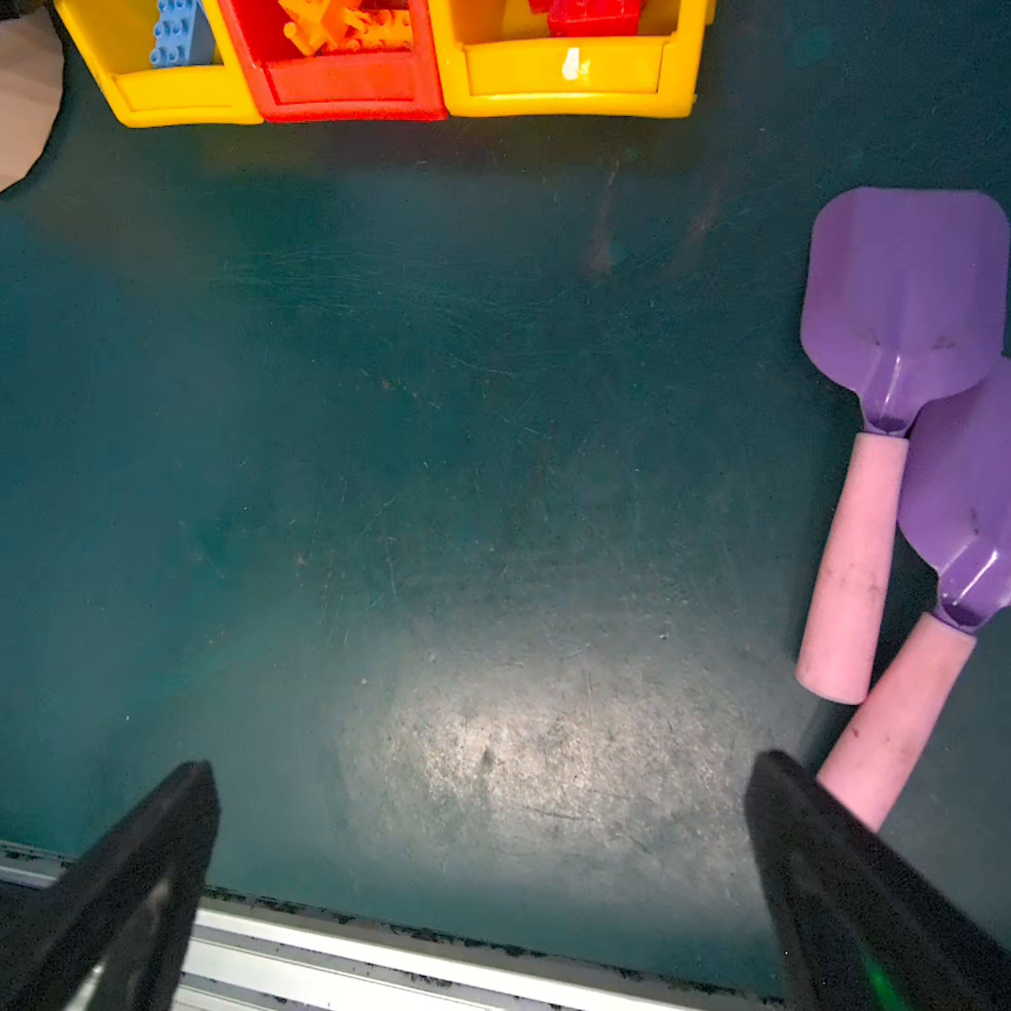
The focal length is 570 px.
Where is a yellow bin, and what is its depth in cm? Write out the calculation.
Location: (511, 72)
Opposite edges: (438, 58), (699, 58)
Size in pixels = 699 - 438 = 261 px
Physical size ≈ 11.7 cm
Distance = focal length · physical size / size in pixels = 570 · 11.7 / 261 = 25.6 cm
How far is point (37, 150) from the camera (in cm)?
44.6
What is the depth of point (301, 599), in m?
0.348
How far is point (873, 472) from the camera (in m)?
0.221
